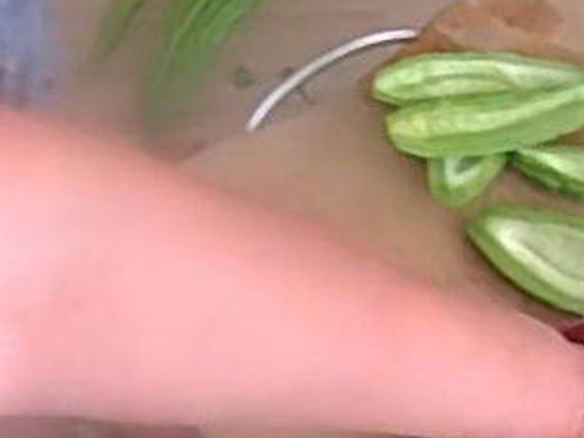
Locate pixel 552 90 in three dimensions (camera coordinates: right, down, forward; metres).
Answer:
(0.119, -0.058, 0.556)

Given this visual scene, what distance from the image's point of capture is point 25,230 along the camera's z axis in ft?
0.99

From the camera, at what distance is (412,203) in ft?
1.86

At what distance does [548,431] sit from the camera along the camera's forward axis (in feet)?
1.36

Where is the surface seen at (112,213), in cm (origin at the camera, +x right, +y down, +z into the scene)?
(-4.8, -0.1, 32.1)

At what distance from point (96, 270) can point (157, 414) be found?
64mm

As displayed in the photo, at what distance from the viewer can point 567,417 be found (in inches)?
16.34

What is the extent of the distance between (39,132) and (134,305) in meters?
0.05

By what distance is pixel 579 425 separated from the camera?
418 mm

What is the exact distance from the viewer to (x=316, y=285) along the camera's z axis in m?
0.35

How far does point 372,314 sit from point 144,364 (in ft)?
0.23

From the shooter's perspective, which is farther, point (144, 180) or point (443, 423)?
point (443, 423)

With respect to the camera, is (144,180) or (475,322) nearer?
(144,180)

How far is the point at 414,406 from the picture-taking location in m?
0.39

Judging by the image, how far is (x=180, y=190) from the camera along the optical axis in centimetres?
33.8

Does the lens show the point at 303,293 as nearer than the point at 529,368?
Yes

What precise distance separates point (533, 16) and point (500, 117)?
8.0 cm

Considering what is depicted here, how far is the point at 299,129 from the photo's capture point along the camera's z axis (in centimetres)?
58.4

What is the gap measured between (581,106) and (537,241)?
67 millimetres

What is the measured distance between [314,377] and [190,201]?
70 mm

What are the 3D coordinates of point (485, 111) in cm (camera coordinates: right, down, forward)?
(8.8, -4.8, 55.0)
